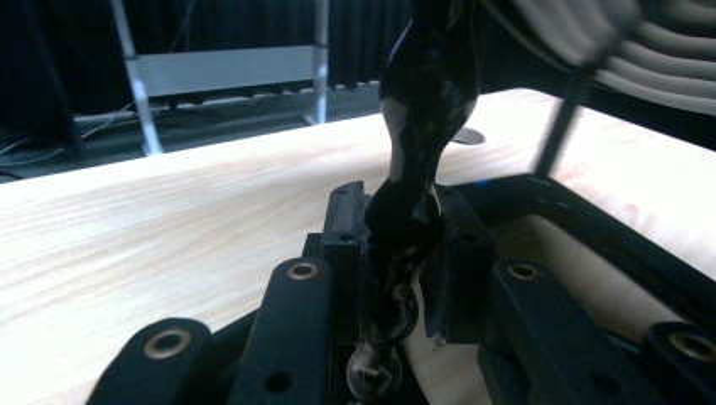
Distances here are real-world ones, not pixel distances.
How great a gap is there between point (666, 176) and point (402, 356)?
35.0 centimetres

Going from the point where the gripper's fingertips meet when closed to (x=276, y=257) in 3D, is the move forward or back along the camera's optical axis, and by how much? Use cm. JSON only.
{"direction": "forward", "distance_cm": 10.3}

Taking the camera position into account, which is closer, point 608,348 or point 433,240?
point 608,348

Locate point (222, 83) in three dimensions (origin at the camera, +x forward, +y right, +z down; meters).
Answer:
(1.507, -0.562, -0.495)

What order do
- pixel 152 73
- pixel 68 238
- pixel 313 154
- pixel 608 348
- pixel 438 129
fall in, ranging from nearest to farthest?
1. pixel 608 348
2. pixel 438 129
3. pixel 68 238
4. pixel 313 154
5. pixel 152 73

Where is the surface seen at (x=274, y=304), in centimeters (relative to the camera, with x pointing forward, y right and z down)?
(6.2, -1.4, 1.7)

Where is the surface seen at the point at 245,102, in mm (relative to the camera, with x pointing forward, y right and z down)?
(2000, -616, -554)

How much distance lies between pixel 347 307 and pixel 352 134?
0.30 meters

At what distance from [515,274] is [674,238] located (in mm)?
282

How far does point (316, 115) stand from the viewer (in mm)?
1799

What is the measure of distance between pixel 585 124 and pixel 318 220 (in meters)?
0.40

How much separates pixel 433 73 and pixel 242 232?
0.630ft

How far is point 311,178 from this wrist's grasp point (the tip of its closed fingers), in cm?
18.9

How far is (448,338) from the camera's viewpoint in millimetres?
82

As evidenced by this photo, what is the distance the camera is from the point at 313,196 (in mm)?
274

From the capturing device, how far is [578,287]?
0.710 feet

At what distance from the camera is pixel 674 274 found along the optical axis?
21.1cm

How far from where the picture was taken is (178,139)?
5.215 ft

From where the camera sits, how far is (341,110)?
2.05 metres

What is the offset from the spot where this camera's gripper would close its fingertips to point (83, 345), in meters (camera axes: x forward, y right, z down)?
(0.048, -0.132, 0.056)

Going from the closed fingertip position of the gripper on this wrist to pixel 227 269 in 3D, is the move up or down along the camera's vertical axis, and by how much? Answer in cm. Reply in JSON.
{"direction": "down", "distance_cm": 3.0}

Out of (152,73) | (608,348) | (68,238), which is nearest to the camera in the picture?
(608,348)

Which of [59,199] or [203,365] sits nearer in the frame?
[203,365]

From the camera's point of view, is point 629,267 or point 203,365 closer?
point 203,365

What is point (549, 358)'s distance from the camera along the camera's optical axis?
0.169 feet

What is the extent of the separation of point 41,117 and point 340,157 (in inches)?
54.71

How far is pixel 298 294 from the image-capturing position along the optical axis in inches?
2.55
